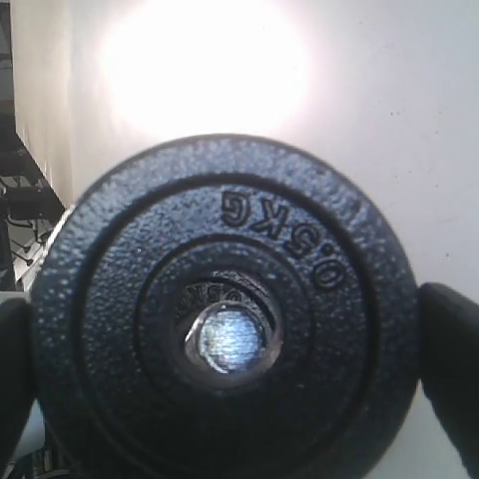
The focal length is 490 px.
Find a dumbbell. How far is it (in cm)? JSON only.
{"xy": [226, 328], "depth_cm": 9.4}
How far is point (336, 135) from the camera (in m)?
0.294
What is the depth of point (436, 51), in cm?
23.2
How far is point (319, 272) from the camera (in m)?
0.092
